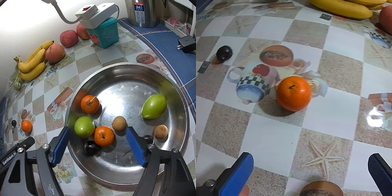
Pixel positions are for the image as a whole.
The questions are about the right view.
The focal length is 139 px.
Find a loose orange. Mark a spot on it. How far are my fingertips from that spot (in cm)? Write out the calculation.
Where the fingertips would meet: at (309, 148), depth ≈ 13.1 cm
Loose orange: at (293, 94), depth ≈ 14.2 cm
Ahead = object depth - fingertip depth = 14.2 - 13.1 = 1.1 cm
Right of the fingertips ≈ -1.6 cm
Down from the fingertips ≈ -5.4 cm
Total distance = √(ahead² + right² + down²) = √(1.1² + (-1.6)² + (-5.4)²) = 5.7 cm
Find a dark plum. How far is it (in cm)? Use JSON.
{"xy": [224, 53], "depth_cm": 17.1}
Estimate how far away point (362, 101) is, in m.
0.18
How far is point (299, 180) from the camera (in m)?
0.15
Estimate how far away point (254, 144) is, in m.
0.16
